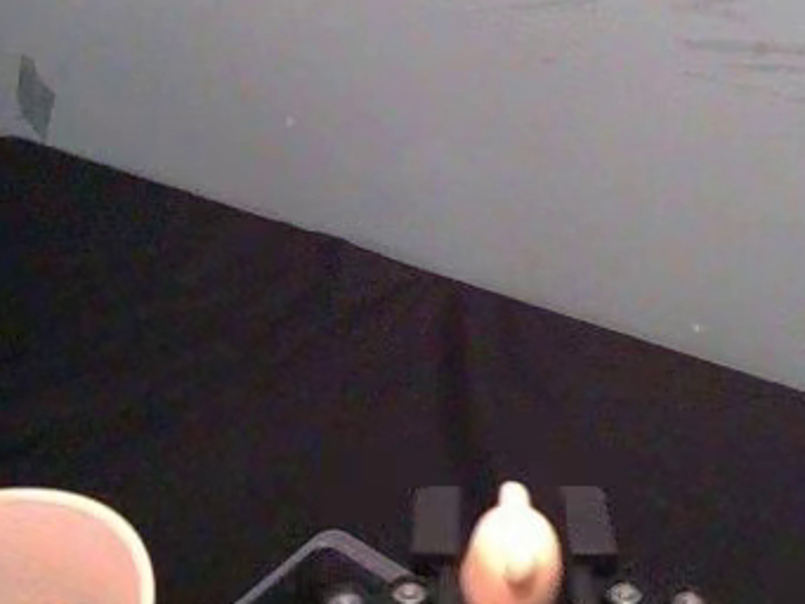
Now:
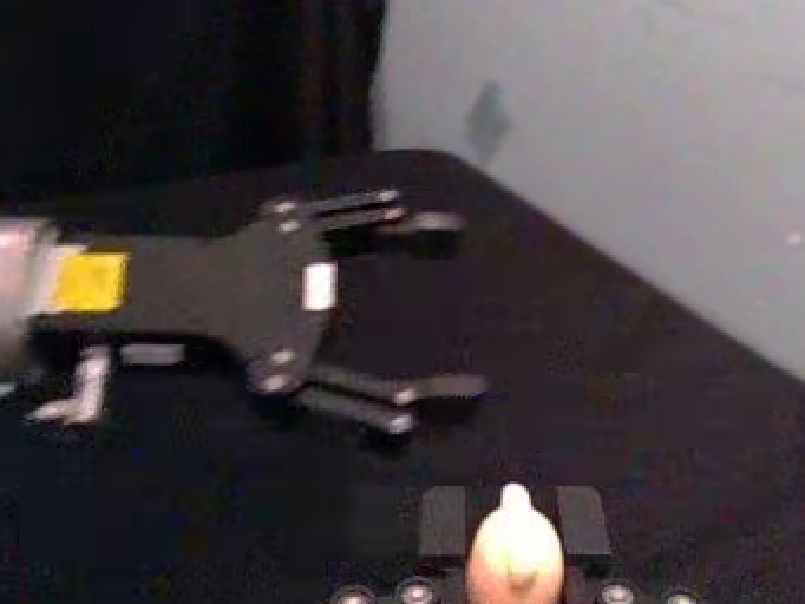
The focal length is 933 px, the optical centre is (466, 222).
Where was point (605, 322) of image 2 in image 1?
[158, 237]
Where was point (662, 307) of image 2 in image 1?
[210, 212]
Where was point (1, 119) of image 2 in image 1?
out of view
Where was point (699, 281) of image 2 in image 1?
[236, 182]
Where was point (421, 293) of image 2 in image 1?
out of view
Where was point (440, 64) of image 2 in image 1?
out of view
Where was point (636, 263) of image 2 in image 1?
[188, 183]
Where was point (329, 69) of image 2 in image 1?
out of view
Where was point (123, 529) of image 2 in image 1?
out of view
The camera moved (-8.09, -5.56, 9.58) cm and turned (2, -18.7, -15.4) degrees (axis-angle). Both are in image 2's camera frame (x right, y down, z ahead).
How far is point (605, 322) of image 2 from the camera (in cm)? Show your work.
Same point in image 1: (158, 237)
Lens distortion: small
With the camera's turn undone = (158, 237) rotated by (-2, 18.7, 15.4) degrees = (472, 229)
Disparity in x = 472 - 605 = -133 px
Pixels from centre = 472 - 466 = 6 px
Depth = (focal length * move right - pixels from centre * move ahead) / disparity = (933 * (-8.09) - 6 * 9.58) / (-133) = (-7547.97 - 57.48) / (-133) = -7605.45 / (-133) = 57.2 cm
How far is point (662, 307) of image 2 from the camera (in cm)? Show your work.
Same point in image 1: (210, 212)
Lens distortion: small
With the camera's turn undone = (210, 212) rotated by (-2, 18.7, 15.4) degrees = (524, 219)
Disparity in x = 524 - 662 = -138 px
Pixels from centre = 524 - 466 = 58 px
Depth = (focal length * move right - pixels from centre * move ahead) / disparity = (933 * (-8.09) - 58 * 9.58) / (-138) = (-7547.97 - 555.64) / (-138) = -8103.61 / (-138) = 58.7 cm
